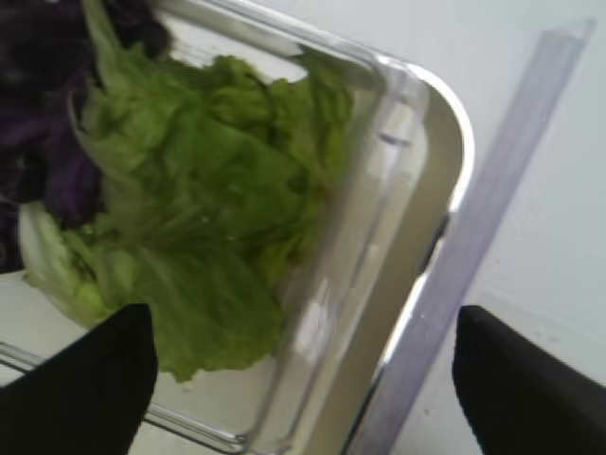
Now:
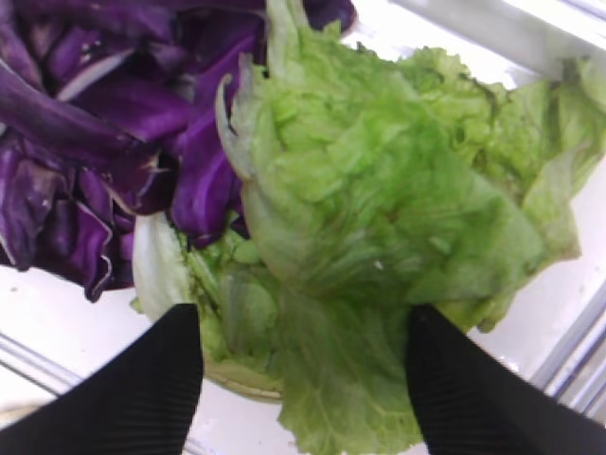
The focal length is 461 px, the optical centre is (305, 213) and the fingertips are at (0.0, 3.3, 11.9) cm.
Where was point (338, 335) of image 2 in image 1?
[182, 278]
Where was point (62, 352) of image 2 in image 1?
out of view
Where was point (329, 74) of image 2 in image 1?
[140, 80]
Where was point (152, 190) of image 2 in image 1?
[22, 182]
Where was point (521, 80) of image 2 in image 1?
[299, 75]
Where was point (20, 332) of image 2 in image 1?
out of view
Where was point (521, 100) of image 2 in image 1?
[300, 90]
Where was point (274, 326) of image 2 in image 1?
[137, 281]
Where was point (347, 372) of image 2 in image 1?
[192, 306]
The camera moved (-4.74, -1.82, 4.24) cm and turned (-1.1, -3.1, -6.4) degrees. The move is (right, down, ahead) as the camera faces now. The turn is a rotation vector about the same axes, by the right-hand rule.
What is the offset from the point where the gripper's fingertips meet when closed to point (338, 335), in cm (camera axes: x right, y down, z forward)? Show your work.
In image 1: (182, 278)
Lens distortion: small
Without the rotation = (182, 278) rotated by (1.1, 3.1, 6.4) degrees = (203, 256)
Disparity in x = 203 − 338 = -135 px
Pixels from centre = 203 − 305 = -102 px
Depth = (focal length × move right − pixels from centre × move ahead) / disparity = (461 × (-4.74) − (-102) × 4.24) / (-135) = (-2185.14 − (-432.48)) / (-135) = -1752.66 / (-135) = 13.0 cm
Right of the camera = (x − centre x) × depth / focal length = (338 − 305) × 13.0 / 461 = 0.9 cm
Down from the camera = (y − centre y) × depth / focal length = (335 − 213) × 13.0 / 461 = 3.4 cm
Offset = (right, down, depth) − fingertips = (0.9, 3.4, 13.0) − (0.0, 3.3, 11.9) = (0.9, 0.1, 1.1) cm
Is that point where the fingertips would close? maybe
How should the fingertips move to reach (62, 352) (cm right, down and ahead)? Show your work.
In image 1: out of view, so can't triangulate
Estimated depth ≈ 18.3 cm
Right of the camera = (x − centre x) × depth / focal length = (62 − 305) × 18.3 / 461 = -9.6 cm
Down from the camera = (y − centre y) × depth / focal length = (352 − 213) × 18.3 / 461 = 5.5 cm
Offset = (right, down, depth) − fingertips = (-9.6, 5.5, 18.3) − (0.0, 3.3, 11.9) = (-9.6, 2.2, 6.4) cm
Is that point where the fingertips would close? no
